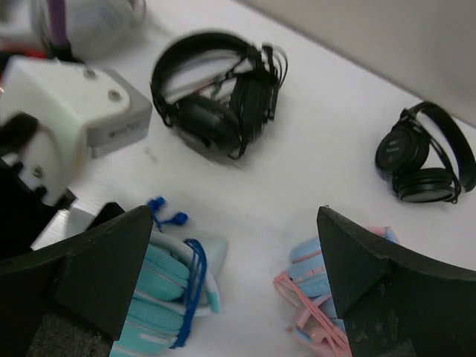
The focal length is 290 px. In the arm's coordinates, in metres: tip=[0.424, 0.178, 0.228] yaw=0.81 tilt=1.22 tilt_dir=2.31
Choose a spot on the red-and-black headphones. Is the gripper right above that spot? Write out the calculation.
Red-and-black headphones: pixel (227, 126)
Spot straight below the gripper: (207, 251)
Gap right in the picture ≈ 0.013 m
Gap up in the picture ≈ 0.134 m
Picture right, in the arm's axes = (cos(yaw), sin(yaw)) = (cos(0.81), sin(0.81)) = (0.689, 0.724)
Picture up, in the arm's axes = (-sin(yaw), cos(yaw)) = (-0.724, 0.689)
Move = gap right × picture right + gap up × picture up = 0.013 × (0.689, 0.724) + 0.134 × (-0.724, 0.689) = (-0.088, 0.102) m
Goal = tip + move = (0.424, 0.178) + (-0.088, 0.102) = (0.336, 0.280) m
Length of the move = √((-0.088)² + 0.102²) = 0.135 m
Lined up (within 0.02 m)? 0.135 ≥ 0.02, so no
